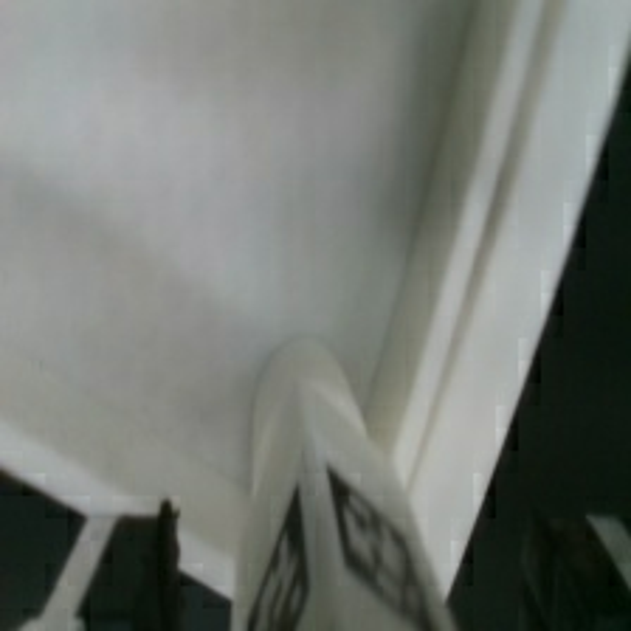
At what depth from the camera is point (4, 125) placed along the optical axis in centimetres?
11.7

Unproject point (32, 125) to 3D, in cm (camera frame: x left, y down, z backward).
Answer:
(7.6, -2.8, -11.8)

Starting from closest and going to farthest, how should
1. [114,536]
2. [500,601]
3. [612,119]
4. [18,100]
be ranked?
[114,536] < [18,100] < [612,119] < [500,601]

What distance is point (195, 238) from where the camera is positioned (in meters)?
0.129

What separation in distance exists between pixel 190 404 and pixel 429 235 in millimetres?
79

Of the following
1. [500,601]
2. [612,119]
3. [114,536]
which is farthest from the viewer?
[500,601]

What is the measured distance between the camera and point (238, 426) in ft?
0.456

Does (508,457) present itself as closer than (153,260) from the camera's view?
No

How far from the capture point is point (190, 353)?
5.25 inches

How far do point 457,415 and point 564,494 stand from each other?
0.073 meters

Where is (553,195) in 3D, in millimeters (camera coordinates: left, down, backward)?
(-62, -17, -119)

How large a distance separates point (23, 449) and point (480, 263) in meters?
0.118

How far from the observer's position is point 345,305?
139 mm

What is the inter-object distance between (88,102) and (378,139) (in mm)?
81

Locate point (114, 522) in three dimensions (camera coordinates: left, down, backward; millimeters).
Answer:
(36, 21, -78)

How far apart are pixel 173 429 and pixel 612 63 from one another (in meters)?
0.135

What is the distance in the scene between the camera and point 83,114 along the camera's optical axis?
120 millimetres

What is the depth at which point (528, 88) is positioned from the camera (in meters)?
0.116

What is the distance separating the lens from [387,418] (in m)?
0.131

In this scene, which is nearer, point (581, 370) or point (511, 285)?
point (511, 285)

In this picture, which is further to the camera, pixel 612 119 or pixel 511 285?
pixel 612 119

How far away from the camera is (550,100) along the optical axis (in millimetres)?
116
